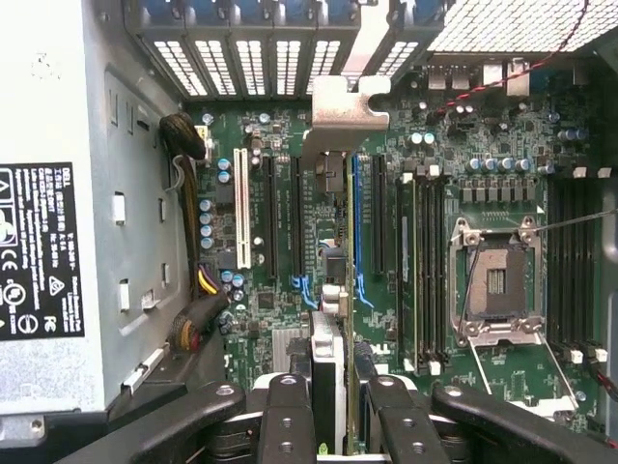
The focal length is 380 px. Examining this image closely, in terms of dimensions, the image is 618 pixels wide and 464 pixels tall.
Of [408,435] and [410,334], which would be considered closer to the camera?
[408,435]

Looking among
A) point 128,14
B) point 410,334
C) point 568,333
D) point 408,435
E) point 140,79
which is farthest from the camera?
point 568,333

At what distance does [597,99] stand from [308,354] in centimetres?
32.5

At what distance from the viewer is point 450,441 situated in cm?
9.4

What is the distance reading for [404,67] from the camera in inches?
8.98

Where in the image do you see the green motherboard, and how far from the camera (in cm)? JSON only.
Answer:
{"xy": [290, 174], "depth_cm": 28.7}

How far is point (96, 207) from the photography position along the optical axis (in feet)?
0.468

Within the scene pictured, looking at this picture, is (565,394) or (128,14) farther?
(565,394)

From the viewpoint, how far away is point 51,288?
138 mm

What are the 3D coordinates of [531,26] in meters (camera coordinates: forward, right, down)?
(0.223, 0.133, -0.125)

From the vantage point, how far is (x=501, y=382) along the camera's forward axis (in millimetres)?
308

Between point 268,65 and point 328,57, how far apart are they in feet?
0.116

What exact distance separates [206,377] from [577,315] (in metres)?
0.293

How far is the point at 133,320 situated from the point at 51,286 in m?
0.045

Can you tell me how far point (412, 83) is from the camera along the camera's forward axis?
0.278 metres

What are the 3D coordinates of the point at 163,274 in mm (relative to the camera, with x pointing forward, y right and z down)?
(226, -86, 22)

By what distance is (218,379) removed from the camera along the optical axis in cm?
23.9

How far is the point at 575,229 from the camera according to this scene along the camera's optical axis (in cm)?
30.2
